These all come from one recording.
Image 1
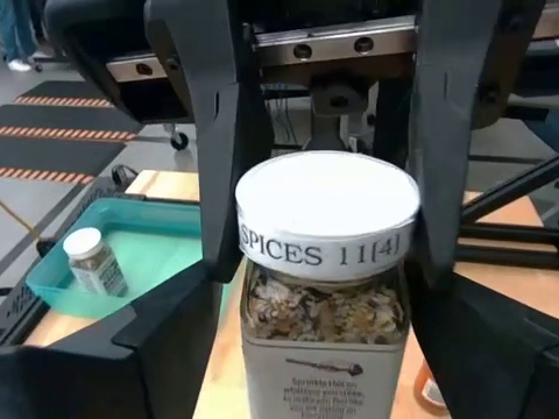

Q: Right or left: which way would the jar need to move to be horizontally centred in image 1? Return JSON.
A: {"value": "right"}
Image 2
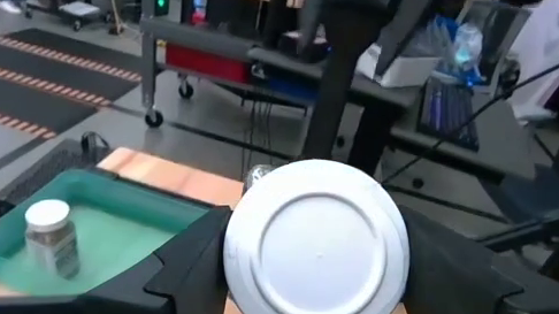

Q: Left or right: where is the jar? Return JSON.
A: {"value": "left"}
